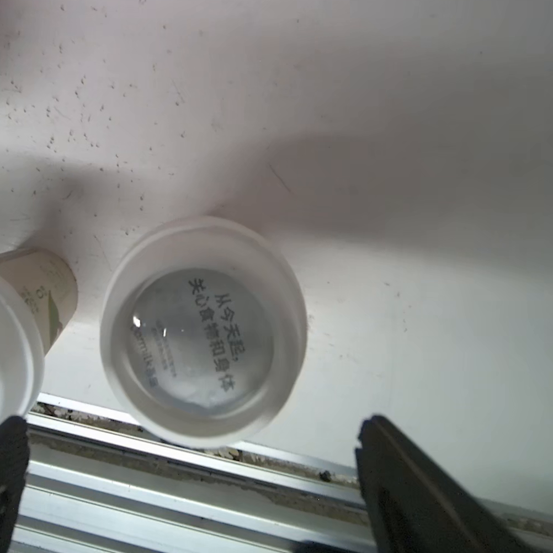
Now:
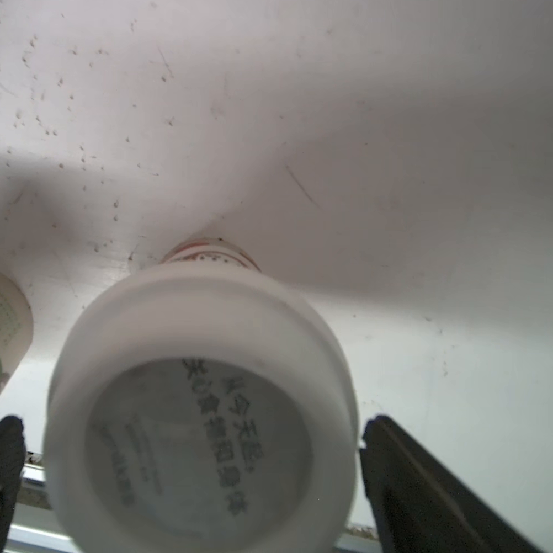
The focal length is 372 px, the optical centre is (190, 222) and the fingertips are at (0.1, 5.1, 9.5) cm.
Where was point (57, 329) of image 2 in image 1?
[95, 297]
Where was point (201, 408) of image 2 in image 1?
[202, 317]
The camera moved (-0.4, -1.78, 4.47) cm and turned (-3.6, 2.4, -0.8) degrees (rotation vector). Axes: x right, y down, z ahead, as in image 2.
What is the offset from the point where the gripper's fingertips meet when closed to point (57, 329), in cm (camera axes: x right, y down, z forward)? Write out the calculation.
Match in image 1: (95, 297)
Lens distortion: small
Without the rotation = (95, 297) rotated by (3.6, -2.4, 0.8) degrees = (78, 272)
Disparity in y = 272 - 329 = -57 px
Pixels from centre = 272 - 222 = 50 px
Depth = (focal length * move down - pixels from centre * move ahead) / disparity = (372 * (-1.78) - 50 * 4.47) / (-57) = (-662.16 - 223.5) / (-57) = -885.66 / (-57) = 15.5 cm
Right of the camera: about -5.6 cm
Down from the camera: about 4.2 cm
Offset = (right, down, depth) - fingertips = (-5.6, 4.2, 15.5) - (0.1, 5.1, 9.5) = (-5.7, -0.9, 6.0) cm
If I closed now, would that point be between the fingertips? no
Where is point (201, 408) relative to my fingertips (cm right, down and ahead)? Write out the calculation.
Match in image 1: (202, 317)
Lens distortion: small
Without the rotation = (202, 317) rotated by (3.6, -2.4, 0.8) degrees = (185, 292)
Disparity in y = 292 - 408 = -116 px
Pixels from centre = 292 - 222 = 70 px
Depth = (focal length * move down - pixels from centre * move ahead) / disparity = (372 * (-1.78) - 70 * 4.47) / (-116) = (-662.16 - 312.9) / (-116) = -975.06 / (-116) = 8.4 cm
Right of the camera: about 0.2 cm
Down from the camera: about 3.9 cm
Offset = (right, down, depth) - fingertips = (0.2, 3.9, 8.4) - (0.1, 5.1, 9.5) = (0.1, -1.2, -1.1) cm
If I closed now, would that point be between the fingertips? maybe
